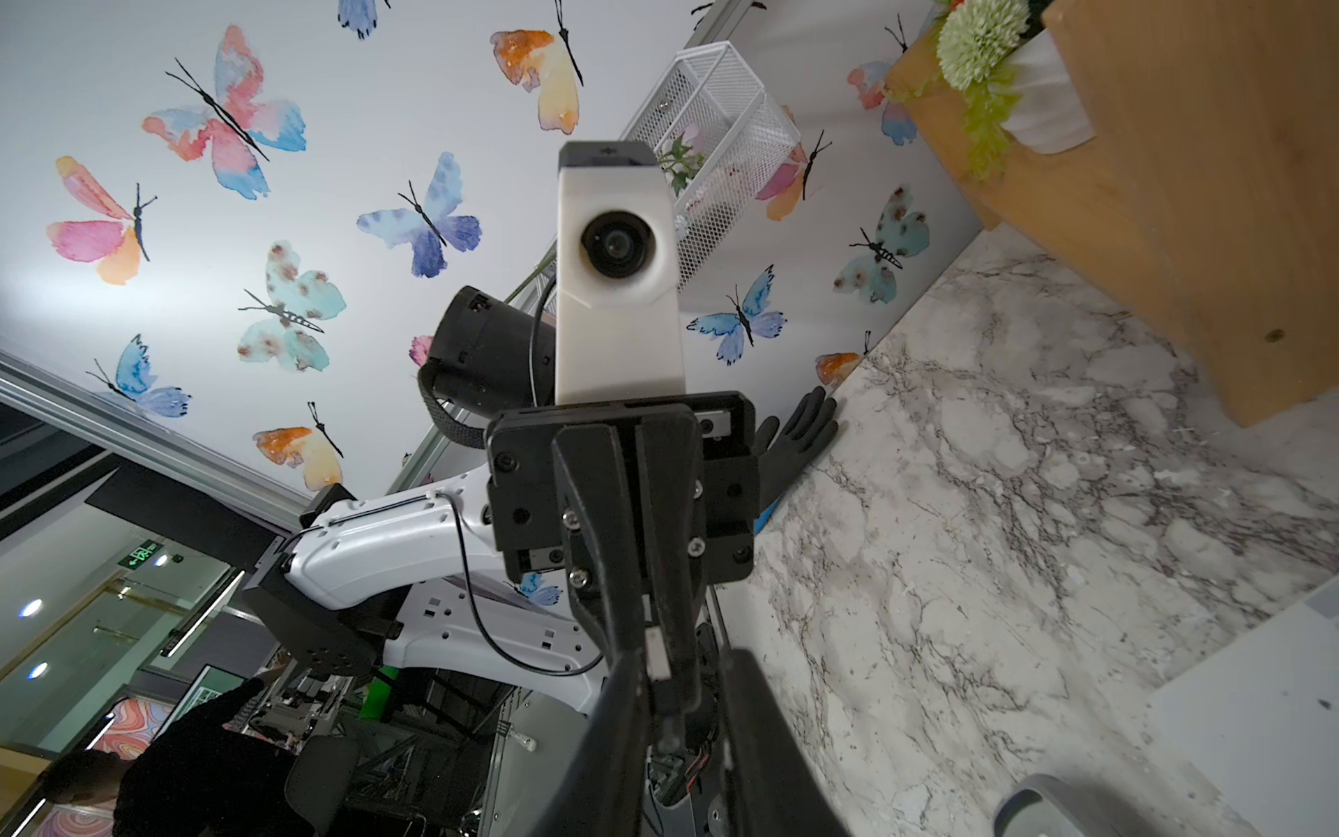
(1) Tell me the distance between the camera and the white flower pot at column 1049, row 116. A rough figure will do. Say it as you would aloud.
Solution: Forty centimetres
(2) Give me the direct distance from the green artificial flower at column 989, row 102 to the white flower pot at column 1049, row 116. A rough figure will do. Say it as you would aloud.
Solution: Six centimetres
